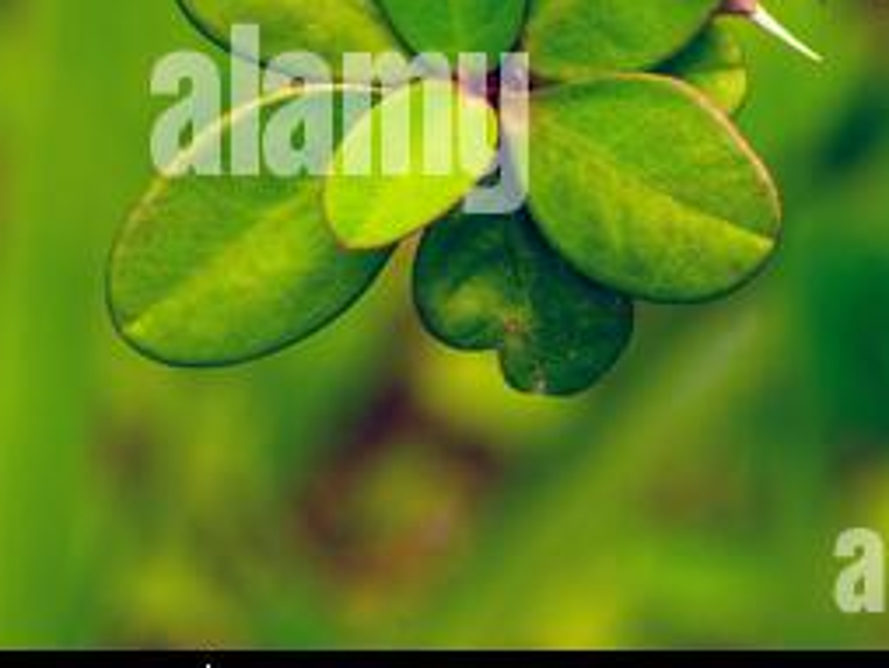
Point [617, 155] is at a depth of 32 centimeters.
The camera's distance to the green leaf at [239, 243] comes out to 33 centimeters.
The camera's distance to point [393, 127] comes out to 32 centimeters.
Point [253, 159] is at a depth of 32 centimeters.
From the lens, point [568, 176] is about 33 centimeters away.
